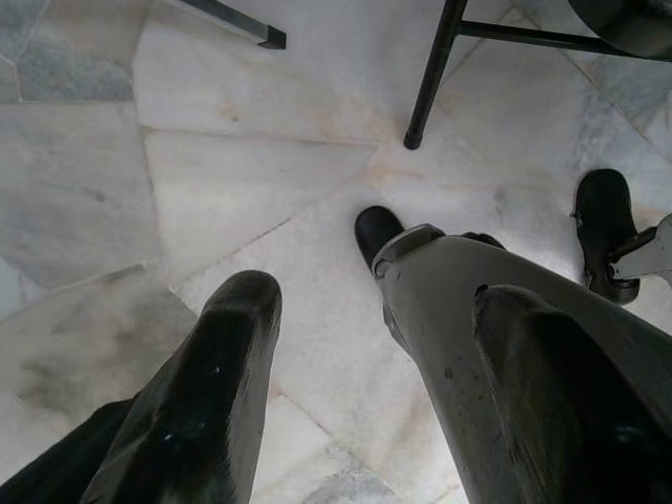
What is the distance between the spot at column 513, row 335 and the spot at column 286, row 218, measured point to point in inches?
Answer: approx. 22.6 in
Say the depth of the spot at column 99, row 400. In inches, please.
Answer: approx. 27.2 in
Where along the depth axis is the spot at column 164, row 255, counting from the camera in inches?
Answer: approx. 25.8 in
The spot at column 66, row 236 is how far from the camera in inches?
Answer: approx. 25.9 in
